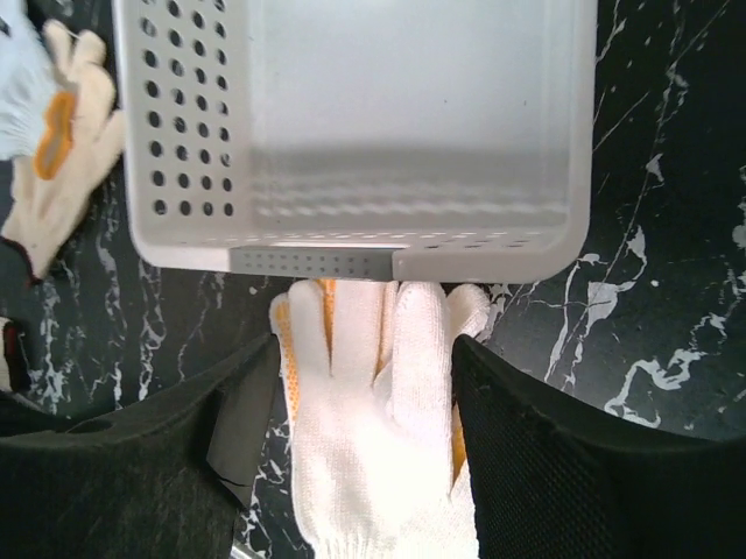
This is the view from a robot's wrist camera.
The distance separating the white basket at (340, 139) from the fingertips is one hundred fifty-four millimetres.
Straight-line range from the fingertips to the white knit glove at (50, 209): three hundred seventy-six millimetres.
